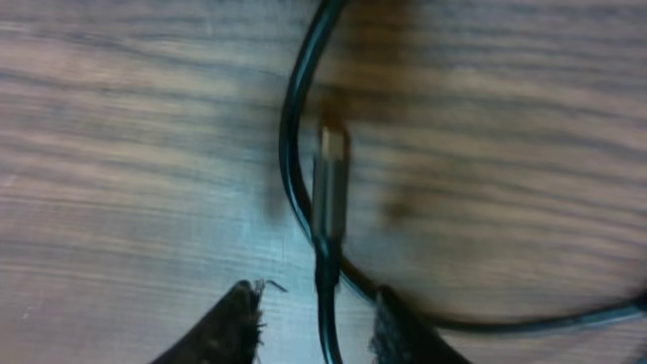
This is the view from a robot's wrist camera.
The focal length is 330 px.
[INFO] estimated 3D distance, point (x=533, y=59) to point (x=339, y=30): 5 centimetres
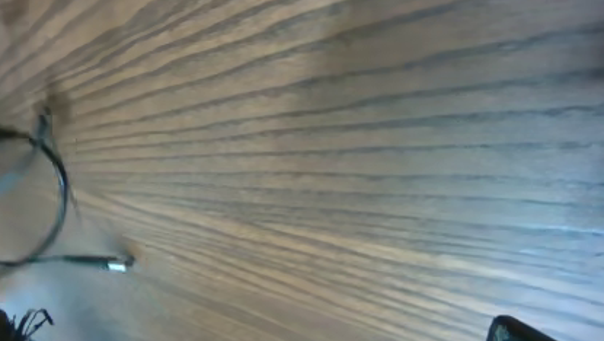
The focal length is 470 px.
[INFO] estimated 3D distance, point (x=357, y=126) to point (x=31, y=158): 28 centimetres
